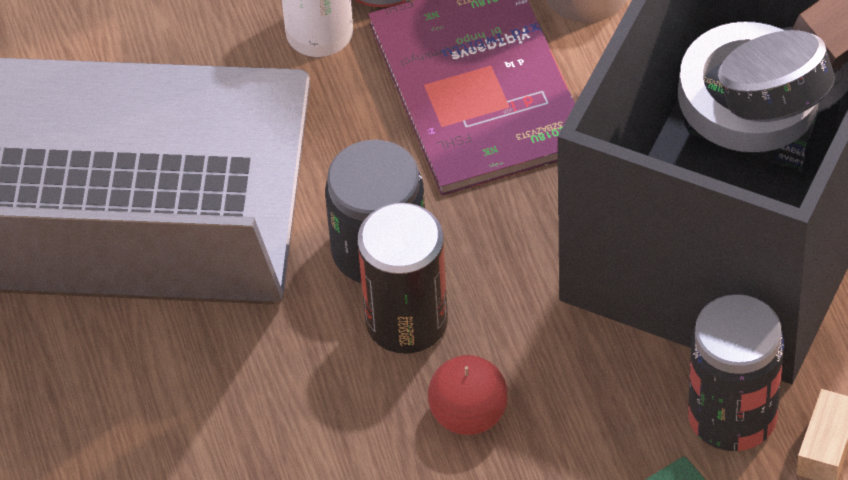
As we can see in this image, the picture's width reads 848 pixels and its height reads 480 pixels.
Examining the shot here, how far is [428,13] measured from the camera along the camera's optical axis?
9.482ft

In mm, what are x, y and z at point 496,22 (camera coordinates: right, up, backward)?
(61, 184, -2882)

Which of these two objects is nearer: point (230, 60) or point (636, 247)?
point (636, 247)

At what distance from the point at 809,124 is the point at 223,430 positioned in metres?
0.516

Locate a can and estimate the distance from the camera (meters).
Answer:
[403, 278], 2.617 meters

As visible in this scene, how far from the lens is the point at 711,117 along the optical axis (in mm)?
2626

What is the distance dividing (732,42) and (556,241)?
8.91 inches

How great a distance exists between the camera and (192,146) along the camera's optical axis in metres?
2.821

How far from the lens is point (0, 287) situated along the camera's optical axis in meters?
2.745

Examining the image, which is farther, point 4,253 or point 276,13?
point 276,13

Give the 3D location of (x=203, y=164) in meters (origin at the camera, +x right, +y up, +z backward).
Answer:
(-0.182, 0.062, -2.809)

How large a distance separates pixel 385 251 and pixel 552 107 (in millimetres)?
277

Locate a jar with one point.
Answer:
(735,372)

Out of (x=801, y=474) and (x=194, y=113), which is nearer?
(x=801, y=474)

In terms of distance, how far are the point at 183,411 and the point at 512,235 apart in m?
0.308

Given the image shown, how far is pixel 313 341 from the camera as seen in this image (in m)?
2.720

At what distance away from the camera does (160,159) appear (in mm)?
2815

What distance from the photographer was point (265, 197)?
9.147 feet

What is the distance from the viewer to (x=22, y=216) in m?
2.544
